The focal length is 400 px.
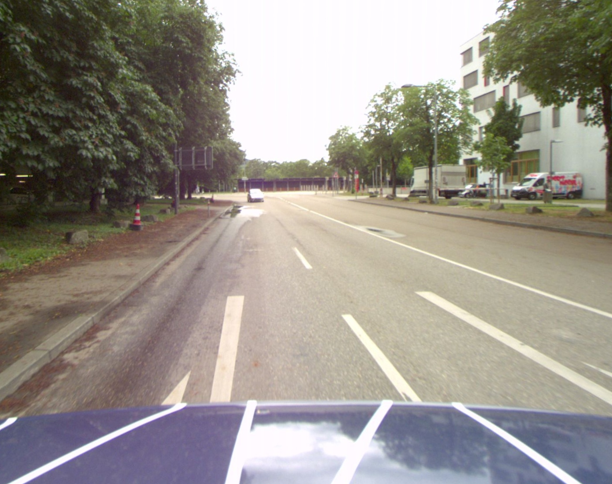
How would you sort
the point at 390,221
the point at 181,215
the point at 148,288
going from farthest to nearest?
the point at 181,215 → the point at 390,221 → the point at 148,288

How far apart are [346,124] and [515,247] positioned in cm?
5408

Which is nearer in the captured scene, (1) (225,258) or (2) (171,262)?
(2) (171,262)

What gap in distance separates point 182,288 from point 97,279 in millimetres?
1609

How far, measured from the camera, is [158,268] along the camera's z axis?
8058 mm

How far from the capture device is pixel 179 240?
497 inches

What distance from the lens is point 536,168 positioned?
146 feet

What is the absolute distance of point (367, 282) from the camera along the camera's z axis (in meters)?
7.78

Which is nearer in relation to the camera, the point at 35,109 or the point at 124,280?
the point at 124,280

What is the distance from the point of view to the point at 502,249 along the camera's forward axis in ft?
38.8

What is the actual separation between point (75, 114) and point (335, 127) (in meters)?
58.4

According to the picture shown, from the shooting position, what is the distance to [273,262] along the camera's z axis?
9.76m

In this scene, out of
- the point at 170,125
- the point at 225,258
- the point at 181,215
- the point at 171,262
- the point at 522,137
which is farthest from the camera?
the point at 522,137

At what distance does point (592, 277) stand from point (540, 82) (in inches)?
510

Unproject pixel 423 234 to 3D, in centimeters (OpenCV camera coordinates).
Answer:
(407, -32, 1519)

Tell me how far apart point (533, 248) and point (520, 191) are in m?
29.9

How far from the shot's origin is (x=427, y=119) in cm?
3286

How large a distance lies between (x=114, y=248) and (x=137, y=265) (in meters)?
2.67

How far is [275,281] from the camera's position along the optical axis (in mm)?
7798

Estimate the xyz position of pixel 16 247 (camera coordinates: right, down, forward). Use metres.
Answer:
(-7.02, 0.17, 8.83)

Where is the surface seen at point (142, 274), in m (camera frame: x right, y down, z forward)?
(-3.20, 0.63, 7.46)

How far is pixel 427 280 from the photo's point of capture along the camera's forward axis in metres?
8.07

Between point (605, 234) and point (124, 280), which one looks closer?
point (124, 280)
